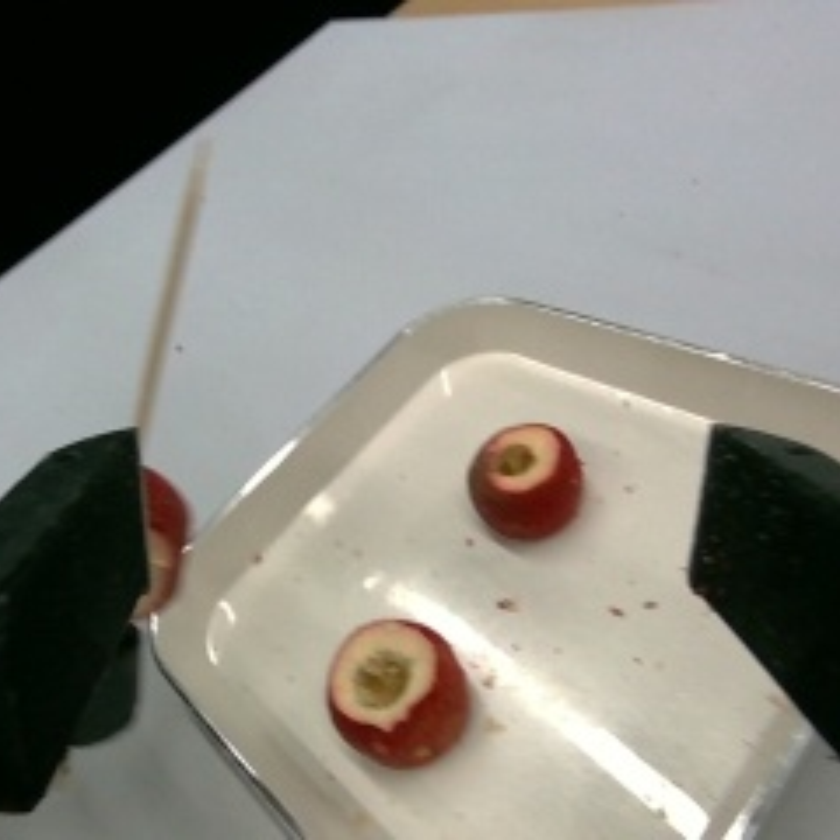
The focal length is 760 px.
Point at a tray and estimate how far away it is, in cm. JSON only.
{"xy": [638, 733], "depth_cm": 15.5}
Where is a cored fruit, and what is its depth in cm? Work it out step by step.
Position in the image: (397, 677)
Endpoints: (397, 621), (397, 768)
Apparent span = 768 − 621 = 147 px
Physical span ≈ 3.0 cm
Depth = focal length × physical span / apparent span = 760 × 3.0 / 147 = 15.5 cm
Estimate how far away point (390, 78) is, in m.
0.458
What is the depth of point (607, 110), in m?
0.331
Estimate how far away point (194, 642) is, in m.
0.213
